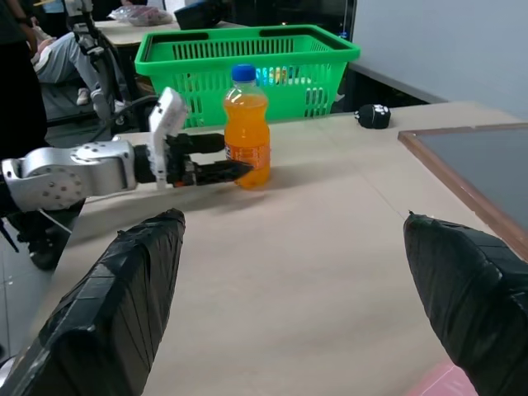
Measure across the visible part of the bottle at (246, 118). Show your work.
Real span ≈ 15.4 cm
Opposite edges: (244, 64), (249, 188)
Span in pixels = √((249 - 244)² + (188 - 64)²) = 124 px
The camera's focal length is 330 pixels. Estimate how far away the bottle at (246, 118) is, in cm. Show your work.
Depth = focal length × real span / span in pixels = 330 × 15.4 / 124 = 41.0 cm
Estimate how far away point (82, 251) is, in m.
0.347
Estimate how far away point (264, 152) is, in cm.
41.7
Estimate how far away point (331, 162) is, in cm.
49.0
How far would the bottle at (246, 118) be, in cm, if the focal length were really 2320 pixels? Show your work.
Depth = focal length × real span / span in pixels = 2320 × 15.4 / 124 = 288.1 cm
